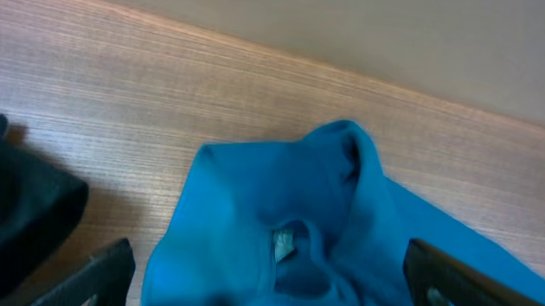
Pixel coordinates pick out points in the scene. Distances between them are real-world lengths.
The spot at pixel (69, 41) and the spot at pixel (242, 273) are 21.4cm apart.
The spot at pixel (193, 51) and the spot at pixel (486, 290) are 24.1cm apart.
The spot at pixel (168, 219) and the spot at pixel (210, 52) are 14.4cm apart.
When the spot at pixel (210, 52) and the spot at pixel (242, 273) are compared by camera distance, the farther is the spot at pixel (210, 52).
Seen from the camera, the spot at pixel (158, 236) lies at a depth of 18.4cm.
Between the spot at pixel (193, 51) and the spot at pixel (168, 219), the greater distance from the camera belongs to the spot at pixel (193, 51).
